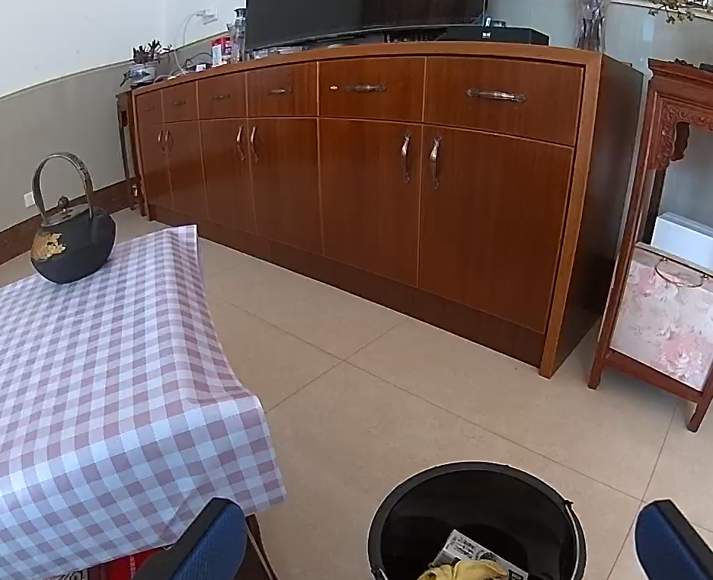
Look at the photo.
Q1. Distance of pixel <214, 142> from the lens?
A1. It's about 175.7 centimetres away.

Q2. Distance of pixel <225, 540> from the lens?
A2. It's about 9.1 centimetres away.

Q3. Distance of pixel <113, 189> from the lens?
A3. It's about 274.2 centimetres away.

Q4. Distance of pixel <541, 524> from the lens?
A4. It's about 50.5 centimetres away.

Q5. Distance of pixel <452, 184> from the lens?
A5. It's about 108.1 centimetres away.

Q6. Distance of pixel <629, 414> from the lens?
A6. It's about 91.4 centimetres away.

